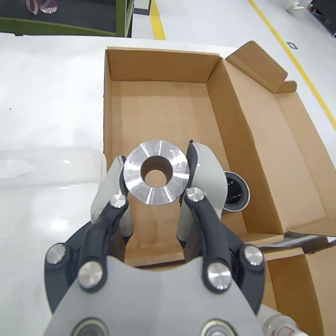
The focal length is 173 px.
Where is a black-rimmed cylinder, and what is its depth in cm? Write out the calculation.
Pixel: (235, 191)
Edges: (236, 212), (237, 175)
Apparent size = sqrt((237 - 236)**2 + (212 - 175)**2) = 37 px
True size ~ 4.7 cm
Distance = focal length * true size / apparent size = 173 * 4.7 / 37 = 22.0 cm
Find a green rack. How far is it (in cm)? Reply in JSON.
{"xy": [44, 25], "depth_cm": 59.0}
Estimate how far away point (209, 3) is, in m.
1.89
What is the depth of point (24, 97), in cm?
30.3
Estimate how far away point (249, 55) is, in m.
0.32
